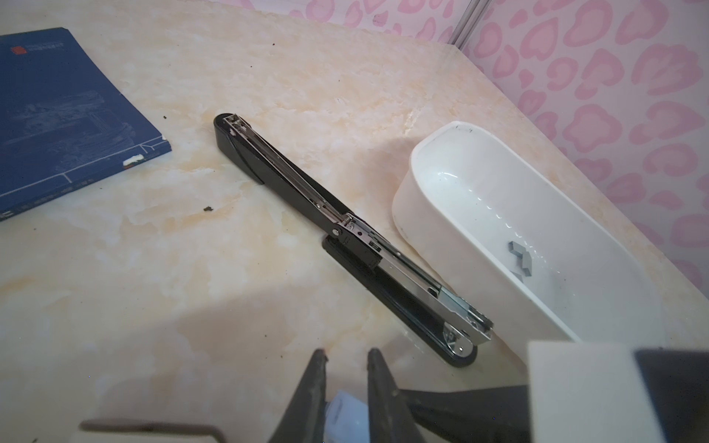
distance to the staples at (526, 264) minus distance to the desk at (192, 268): 0.105 m
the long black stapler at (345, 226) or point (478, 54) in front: the long black stapler at (345, 226)
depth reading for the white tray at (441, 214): 0.189 m
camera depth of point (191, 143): 0.228 m
